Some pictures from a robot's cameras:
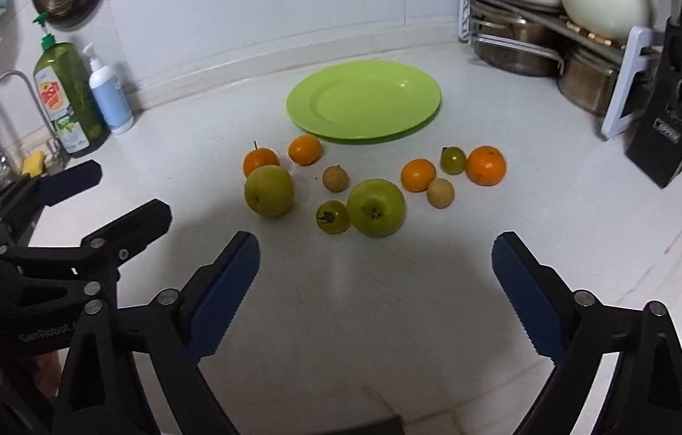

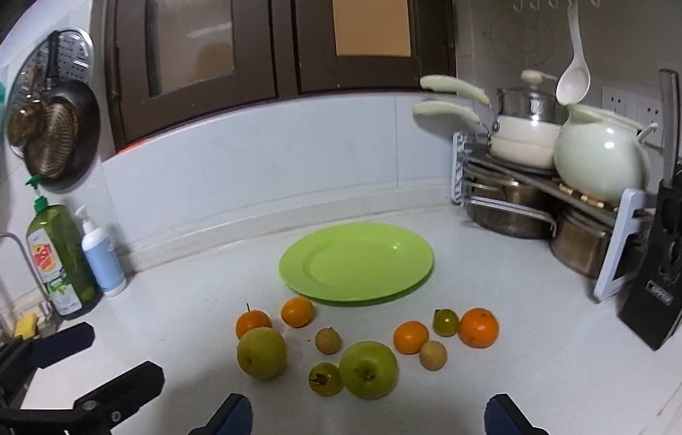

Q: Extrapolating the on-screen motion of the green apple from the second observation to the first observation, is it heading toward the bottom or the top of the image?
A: the top
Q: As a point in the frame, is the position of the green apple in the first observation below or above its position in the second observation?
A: above
